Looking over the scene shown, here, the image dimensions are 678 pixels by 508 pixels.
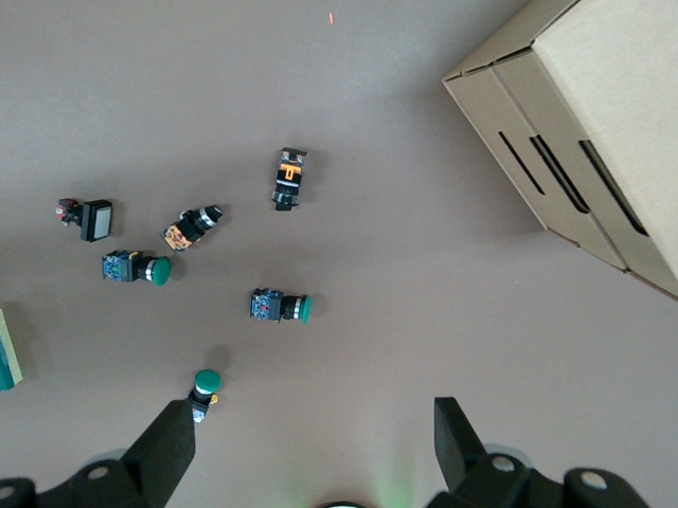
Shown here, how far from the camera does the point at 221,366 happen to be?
0.612 metres

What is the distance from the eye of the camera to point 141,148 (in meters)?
0.511

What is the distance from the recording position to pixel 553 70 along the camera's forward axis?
0.255 m

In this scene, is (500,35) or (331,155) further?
(331,155)

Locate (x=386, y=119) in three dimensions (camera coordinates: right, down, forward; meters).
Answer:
(0.054, -0.167, 0.500)

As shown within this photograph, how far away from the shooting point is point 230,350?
0.603 m

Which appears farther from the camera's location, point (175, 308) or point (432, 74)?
point (175, 308)

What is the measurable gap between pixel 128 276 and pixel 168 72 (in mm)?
262

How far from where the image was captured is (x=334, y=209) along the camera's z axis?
1.760 ft

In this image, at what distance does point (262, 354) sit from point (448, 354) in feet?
0.904

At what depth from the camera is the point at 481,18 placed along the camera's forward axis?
464 mm

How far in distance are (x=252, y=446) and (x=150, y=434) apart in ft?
1.967

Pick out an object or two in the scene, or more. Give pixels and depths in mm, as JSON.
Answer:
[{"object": "green push buttons", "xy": [281, 307], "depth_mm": 553}, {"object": "switch", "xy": [6, 363], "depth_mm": 588}]

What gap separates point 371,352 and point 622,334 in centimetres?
36.9

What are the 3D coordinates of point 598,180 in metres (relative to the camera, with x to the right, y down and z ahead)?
(0.190, -0.056, 0.301)

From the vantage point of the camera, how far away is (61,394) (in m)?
0.628

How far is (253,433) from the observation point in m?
0.651

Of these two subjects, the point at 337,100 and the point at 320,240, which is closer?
the point at 337,100
